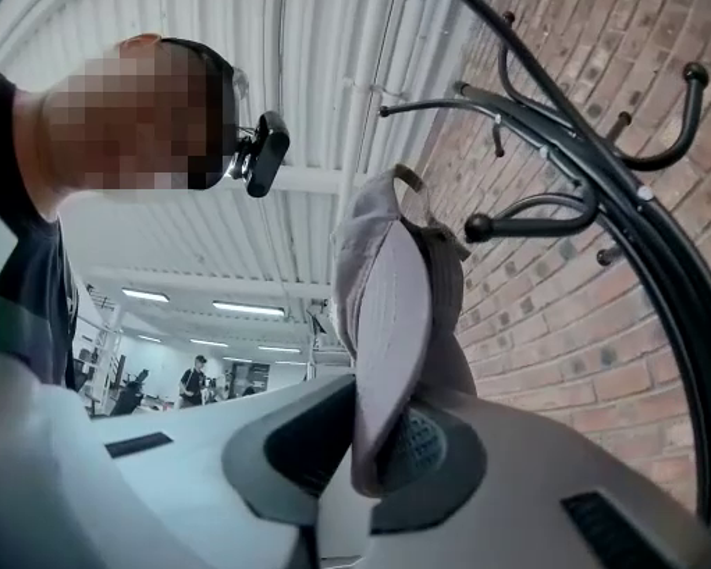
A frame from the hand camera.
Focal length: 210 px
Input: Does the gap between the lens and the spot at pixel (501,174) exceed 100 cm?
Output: No
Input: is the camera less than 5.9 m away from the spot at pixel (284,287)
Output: Yes
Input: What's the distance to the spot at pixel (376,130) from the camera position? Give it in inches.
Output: 42.0
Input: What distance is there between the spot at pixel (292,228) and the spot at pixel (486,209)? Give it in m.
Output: 2.079
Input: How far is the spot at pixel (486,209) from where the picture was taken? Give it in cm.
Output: 63.1
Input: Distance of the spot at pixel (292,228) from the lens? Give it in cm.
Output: 230.6
